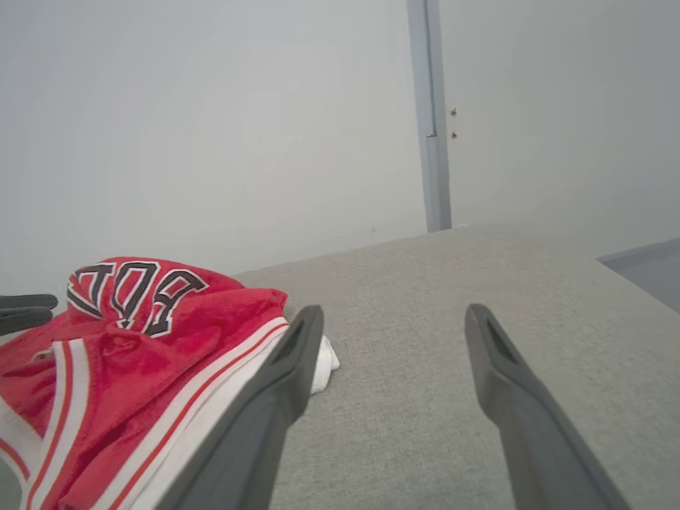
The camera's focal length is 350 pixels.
From the camera, how far is the garment located at <145, 332>? Answer: Around 25.9 centimetres.
From the camera, how far is the surface at <324, 284>? Answer: Around 38.3 centimetres.
From the camera, how far is the surface at <457, 297>? Answer: Around 32.0 centimetres.
From the camera, how far is the surface at <421, 257>? Answer: Around 40.2 centimetres.
From the camera, how far is the surface at <7, 177>? Answer: Around 52.9 centimetres.
